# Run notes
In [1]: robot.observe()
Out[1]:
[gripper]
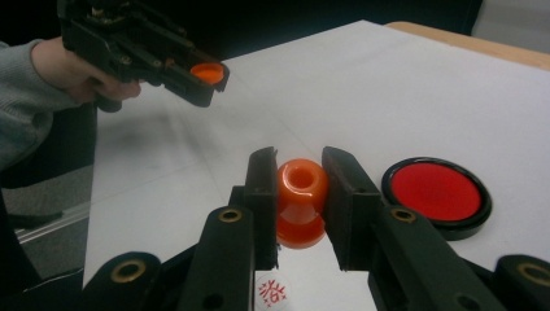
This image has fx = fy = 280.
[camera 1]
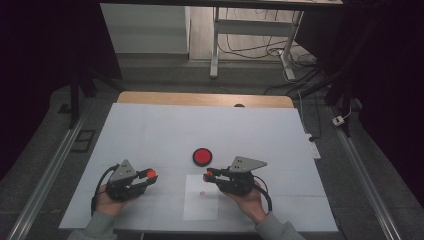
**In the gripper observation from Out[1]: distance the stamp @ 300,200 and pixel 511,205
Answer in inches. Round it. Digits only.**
8

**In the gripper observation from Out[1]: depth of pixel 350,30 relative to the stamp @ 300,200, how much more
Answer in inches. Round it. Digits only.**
17

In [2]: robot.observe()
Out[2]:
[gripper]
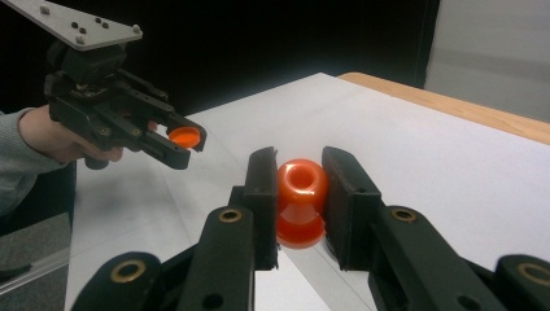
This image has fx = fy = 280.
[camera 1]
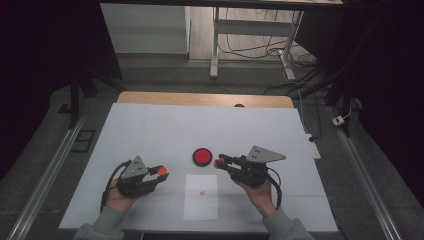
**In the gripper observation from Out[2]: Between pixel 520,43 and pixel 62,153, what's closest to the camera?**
pixel 62,153

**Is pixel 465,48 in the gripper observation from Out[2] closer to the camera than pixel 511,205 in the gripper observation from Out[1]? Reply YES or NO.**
NO

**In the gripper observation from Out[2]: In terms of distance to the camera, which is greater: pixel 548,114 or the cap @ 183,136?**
pixel 548,114

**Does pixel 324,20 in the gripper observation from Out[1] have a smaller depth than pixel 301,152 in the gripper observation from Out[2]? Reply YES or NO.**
NO

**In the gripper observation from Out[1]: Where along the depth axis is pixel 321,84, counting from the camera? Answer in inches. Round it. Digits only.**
15

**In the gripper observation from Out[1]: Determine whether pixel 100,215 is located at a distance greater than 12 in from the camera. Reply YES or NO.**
NO

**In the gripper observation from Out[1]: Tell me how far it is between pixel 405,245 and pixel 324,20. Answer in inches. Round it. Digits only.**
31

